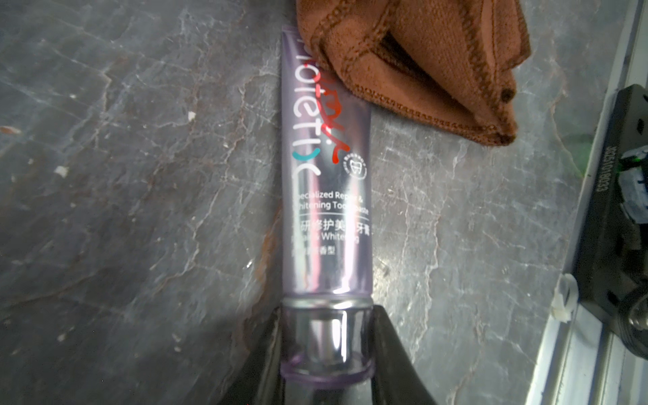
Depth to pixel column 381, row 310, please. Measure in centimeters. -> Maybe 9 centimetres.
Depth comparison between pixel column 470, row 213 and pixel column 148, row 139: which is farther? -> Pixel column 470, row 213, by depth.
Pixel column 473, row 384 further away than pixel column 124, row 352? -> Yes
